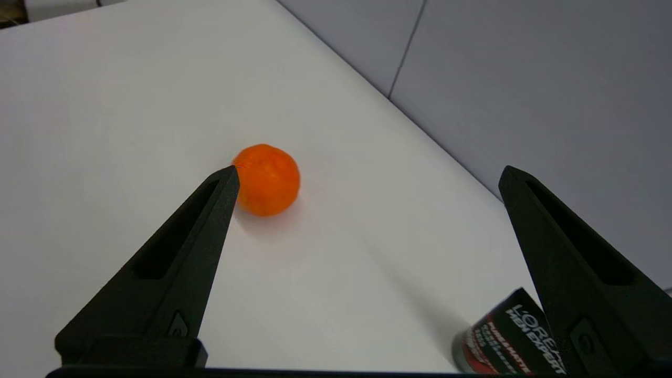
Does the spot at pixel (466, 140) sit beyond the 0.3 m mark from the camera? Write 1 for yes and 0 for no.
1
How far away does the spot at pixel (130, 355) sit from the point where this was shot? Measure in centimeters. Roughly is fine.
Approximately 6 cm.
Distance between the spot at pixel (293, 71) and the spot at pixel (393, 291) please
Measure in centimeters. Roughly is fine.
Approximately 38 cm.
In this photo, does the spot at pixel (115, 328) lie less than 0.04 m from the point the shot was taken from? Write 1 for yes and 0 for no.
0
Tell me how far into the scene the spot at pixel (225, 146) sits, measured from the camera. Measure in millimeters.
Approximately 439 mm.
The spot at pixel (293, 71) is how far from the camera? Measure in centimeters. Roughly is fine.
Approximately 55 cm.
